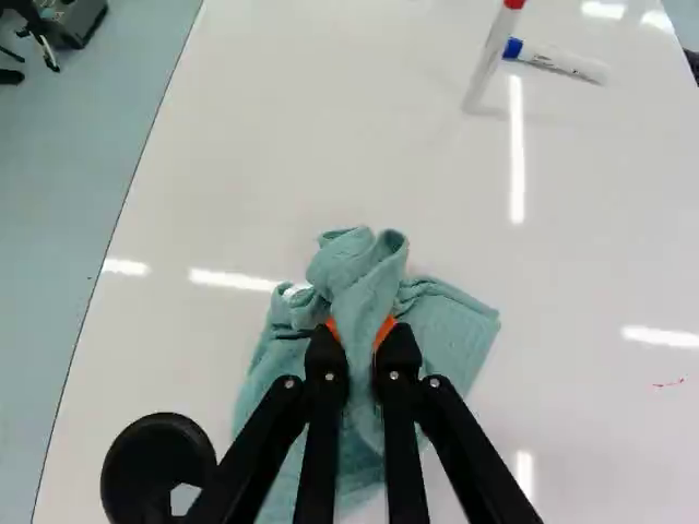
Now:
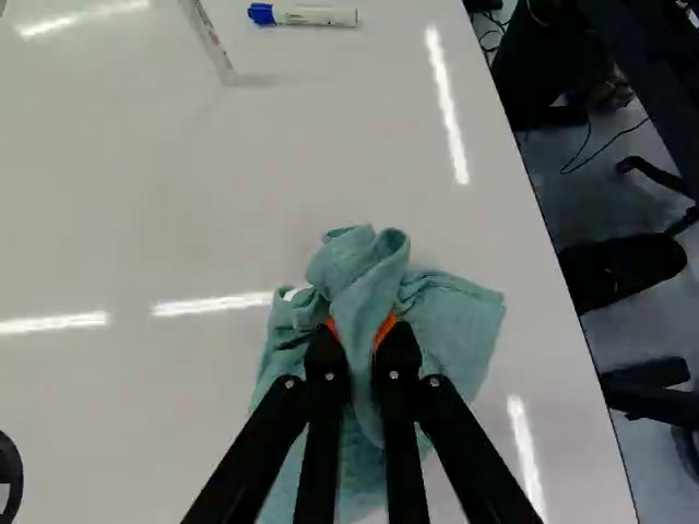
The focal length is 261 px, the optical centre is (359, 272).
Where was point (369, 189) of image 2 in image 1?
[613, 256]
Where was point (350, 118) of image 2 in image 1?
[593, 175]
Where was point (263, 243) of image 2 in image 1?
[501, 289]
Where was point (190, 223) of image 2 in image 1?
[425, 248]
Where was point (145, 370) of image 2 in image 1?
hidden
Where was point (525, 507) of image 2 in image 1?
on the gripper
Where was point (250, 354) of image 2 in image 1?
[483, 405]
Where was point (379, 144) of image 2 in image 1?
[623, 210]
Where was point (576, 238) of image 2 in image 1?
hidden
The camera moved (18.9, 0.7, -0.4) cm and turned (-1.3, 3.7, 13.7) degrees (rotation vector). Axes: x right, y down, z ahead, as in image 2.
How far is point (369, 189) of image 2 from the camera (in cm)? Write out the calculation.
In image 1: (613, 256)
Lens distortion: small
With the camera's turn undone = (613, 256) rotated by (1.3, -3.7, -13.7) degrees = (572, 196)
Shift in x = 572 - 369 = 203 px
Pixels from centre = 572 - 359 = 213 px
Depth = (focal length * move right - pixels from centre * move ahead) / shift = (261 * 18.9 - 213 * (-0.4)) / 203 = (4932.9 - (-85.2)) / 203 = 5018.1 / 203 = 24.7 cm
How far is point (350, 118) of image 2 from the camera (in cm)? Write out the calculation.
In image 1: (593, 175)
Lens distortion: small
With the camera's turn undone = (593, 175) rotated by (1.3, -3.7, -13.7) degrees = (538, 124)
Shift in x = 538 - 350 = 188 px
Pixels from centre = 538 - 359 = 179 px
Depth = (focal length * move right - pixels from centre * move ahead) / shift = (261 * 18.9 - 179 * (-0.4)) / 188 = (4932.9 - (-71.6)) / 188 = 5004.5 / 188 = 26.6 cm
